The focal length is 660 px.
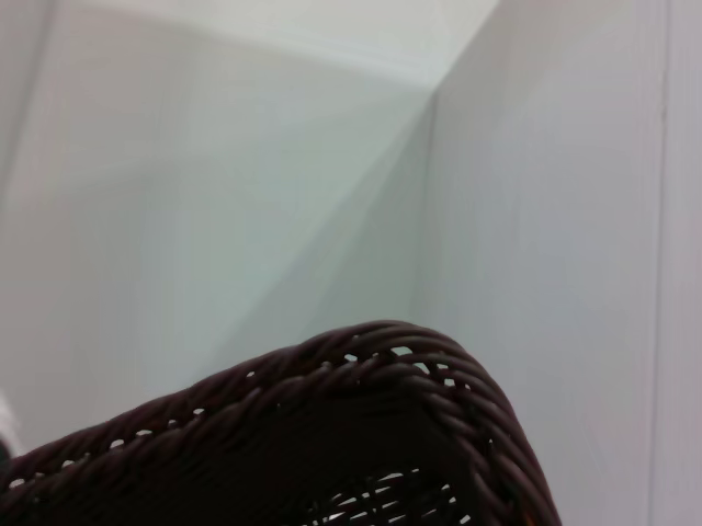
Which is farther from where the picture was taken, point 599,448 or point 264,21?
point 264,21

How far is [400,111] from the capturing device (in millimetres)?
1378

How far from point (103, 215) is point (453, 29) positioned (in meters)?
0.770

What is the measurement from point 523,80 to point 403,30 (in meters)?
0.414

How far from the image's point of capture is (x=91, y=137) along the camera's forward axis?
1.198m

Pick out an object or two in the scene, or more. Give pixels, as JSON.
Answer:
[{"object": "brown basket", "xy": [329, 427]}]

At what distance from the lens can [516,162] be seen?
3.394 ft

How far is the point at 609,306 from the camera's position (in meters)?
0.754

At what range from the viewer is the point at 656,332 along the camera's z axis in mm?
674

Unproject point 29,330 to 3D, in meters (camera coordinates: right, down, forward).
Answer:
(-0.545, 0.109, 1.109)

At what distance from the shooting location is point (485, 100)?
3.917 feet

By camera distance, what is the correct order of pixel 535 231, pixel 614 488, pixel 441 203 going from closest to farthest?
pixel 614 488 → pixel 535 231 → pixel 441 203

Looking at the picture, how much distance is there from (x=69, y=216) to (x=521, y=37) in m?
0.825

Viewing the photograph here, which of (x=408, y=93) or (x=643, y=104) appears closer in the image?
(x=643, y=104)

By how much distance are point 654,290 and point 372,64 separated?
33.85 inches

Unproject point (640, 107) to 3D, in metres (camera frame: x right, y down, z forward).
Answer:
(0.321, -0.179, 0.765)

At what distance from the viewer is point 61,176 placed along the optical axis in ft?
3.841

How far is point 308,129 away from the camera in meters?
1.313
